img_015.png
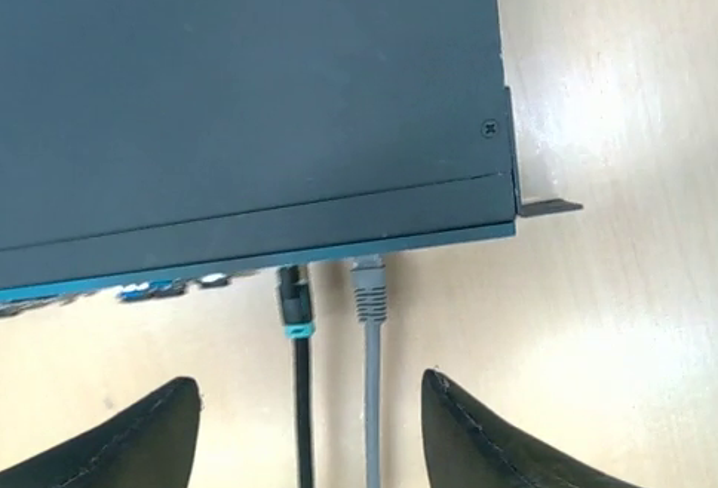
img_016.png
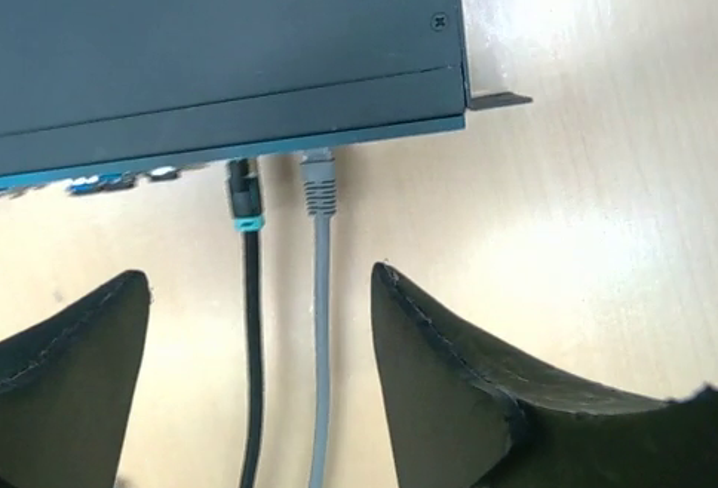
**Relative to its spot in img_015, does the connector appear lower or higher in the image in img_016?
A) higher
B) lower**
A

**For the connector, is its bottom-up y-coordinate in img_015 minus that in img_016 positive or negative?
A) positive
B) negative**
B

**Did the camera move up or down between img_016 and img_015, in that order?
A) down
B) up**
B

